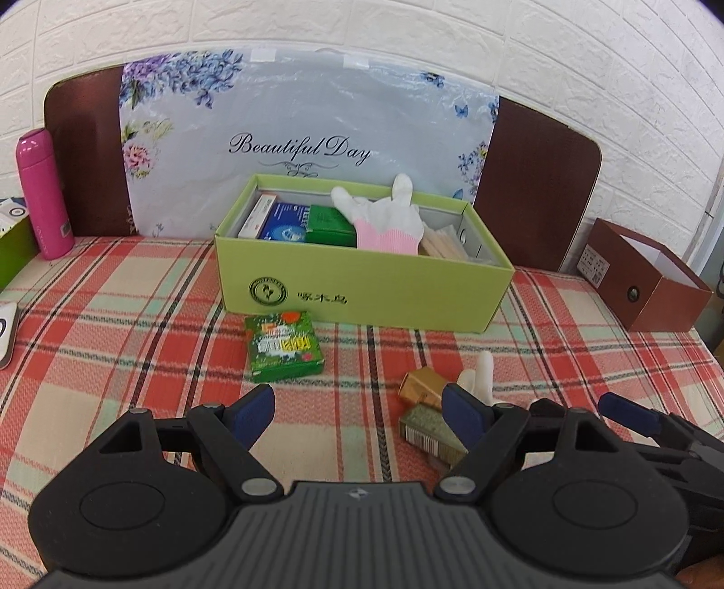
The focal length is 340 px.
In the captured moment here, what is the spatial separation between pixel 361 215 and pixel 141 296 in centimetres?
25.2

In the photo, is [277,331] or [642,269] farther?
[642,269]

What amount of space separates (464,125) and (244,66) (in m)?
0.274

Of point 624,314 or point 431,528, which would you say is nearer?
point 431,528

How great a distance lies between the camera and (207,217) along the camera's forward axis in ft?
1.353

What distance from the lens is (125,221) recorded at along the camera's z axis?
395mm

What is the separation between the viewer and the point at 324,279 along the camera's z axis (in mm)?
295

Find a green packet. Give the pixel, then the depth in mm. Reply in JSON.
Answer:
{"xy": [283, 347], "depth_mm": 274}

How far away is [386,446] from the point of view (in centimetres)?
23.8

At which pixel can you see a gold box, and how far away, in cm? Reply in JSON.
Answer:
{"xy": [423, 385], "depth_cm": 25.3}

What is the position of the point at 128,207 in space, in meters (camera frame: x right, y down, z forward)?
(-0.326, -0.141, 0.382)

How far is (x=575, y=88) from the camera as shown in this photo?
33.7 cm

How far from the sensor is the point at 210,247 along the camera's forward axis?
40.3 centimetres

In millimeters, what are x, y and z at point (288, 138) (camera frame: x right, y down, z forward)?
(-82, -199, 358)

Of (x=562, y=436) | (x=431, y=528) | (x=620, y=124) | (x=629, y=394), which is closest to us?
(x=431, y=528)

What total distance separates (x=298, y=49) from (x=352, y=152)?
0.146 m

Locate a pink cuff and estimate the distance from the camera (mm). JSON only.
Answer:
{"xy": [386, 241], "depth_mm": 321}

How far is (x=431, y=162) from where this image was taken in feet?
1.280

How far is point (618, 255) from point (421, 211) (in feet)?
1.123

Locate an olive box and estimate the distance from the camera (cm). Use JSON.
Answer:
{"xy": [430, 431], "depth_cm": 22.2}

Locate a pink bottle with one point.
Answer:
(43,190)

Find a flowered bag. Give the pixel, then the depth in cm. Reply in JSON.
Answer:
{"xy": [299, 136], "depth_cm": 35.8}

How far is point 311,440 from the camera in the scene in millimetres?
235
